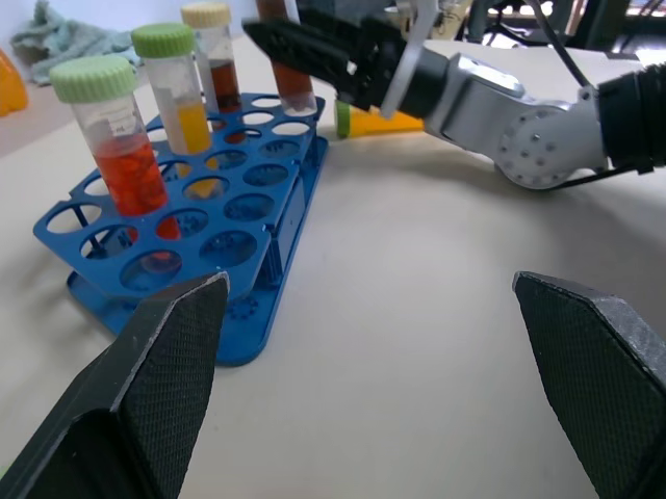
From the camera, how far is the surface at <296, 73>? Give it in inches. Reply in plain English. The depth of the surface at <296, 73> is 11.9 inches.
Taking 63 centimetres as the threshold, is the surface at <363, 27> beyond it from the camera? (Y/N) N
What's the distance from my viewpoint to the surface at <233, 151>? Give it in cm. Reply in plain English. The surface at <233, 151> has a depth from the camera of 27.9 centimetres.
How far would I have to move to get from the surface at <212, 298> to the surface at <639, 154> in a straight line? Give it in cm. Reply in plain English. The straight-line distance between the surface at <212, 298> and the surface at <639, 154> is 27.7 centimetres.
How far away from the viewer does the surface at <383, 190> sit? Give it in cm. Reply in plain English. The surface at <383, 190> has a depth from the camera of 31.3 centimetres.
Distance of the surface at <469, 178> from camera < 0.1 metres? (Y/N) N
